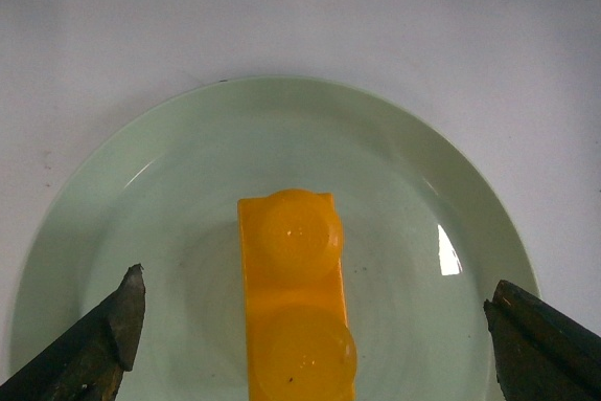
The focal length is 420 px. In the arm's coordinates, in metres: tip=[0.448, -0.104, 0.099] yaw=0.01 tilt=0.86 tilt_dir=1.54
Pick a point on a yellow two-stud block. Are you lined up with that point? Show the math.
Yellow two-stud block: pixel (297, 298)
Spot straight below the gripper: (311, 306)
Gap right in the image ≈ -0.003 m
Gap up in the image ≈ 0.002 m
Image right, in the arm's axes = (cos(yaw), sin(yaw)) = (cos(0.01), sin(0.01)) = (1.000, 0.010)
Image up, in the arm's axes = (-sin(yaw), cos(yaw)) = (-0.010, 1.000)
Move = gap right × image right + gap up × image up = -0.003 × (1.000, 0.010) + 0.002 × (-0.010, 1.000) = (-0.003, 0.002) m
Target = tip + move = (0.448, -0.104) + (-0.003, 0.002) = (0.445, -0.102) m
Distance to move = √((-0.003)² + 0.002²) = 0.004 m
Lined up (within 0.02 m)? 0.004 < 0.02, so yes
